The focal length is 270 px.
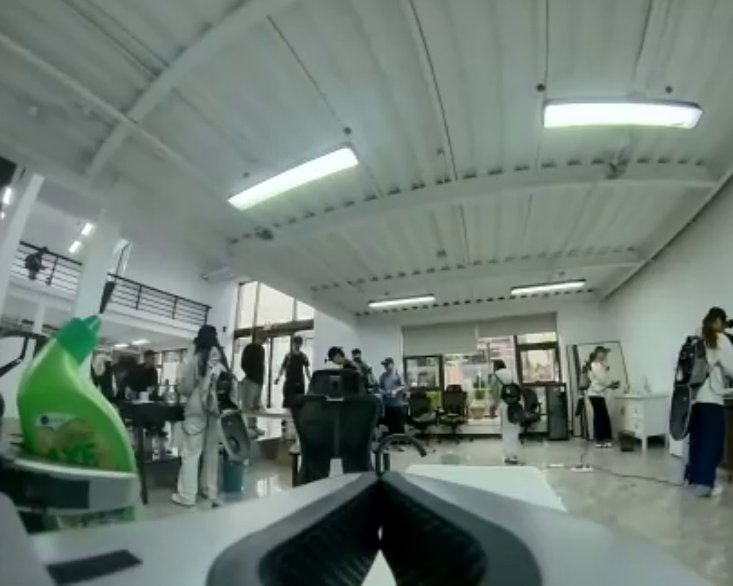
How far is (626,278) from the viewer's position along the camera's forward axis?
11.004 ft

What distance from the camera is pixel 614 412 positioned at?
10.677 feet

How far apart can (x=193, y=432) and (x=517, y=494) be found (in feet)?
7.756

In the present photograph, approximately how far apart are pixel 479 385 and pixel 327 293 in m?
3.166

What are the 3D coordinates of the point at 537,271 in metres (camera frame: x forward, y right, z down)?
(3.646, 2.499, -0.388)

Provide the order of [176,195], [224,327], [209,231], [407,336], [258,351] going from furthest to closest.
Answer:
[224,327]
[407,336]
[258,351]
[209,231]
[176,195]

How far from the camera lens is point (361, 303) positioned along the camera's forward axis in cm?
508.0

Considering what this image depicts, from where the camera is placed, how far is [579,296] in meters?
4.179

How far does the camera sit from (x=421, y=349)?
15.900 ft

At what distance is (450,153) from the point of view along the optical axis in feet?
7.071

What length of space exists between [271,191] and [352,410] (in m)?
1.797

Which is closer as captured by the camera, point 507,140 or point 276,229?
point 507,140

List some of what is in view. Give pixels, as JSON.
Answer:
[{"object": "bottle", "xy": [71, 400]}]

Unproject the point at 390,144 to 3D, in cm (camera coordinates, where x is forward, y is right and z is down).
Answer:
(212.8, 18.7, -120.5)

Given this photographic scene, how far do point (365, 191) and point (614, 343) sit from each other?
4.693 meters

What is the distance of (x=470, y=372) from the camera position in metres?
4.415

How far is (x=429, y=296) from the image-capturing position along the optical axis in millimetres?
4455

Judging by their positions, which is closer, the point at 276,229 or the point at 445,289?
the point at 276,229
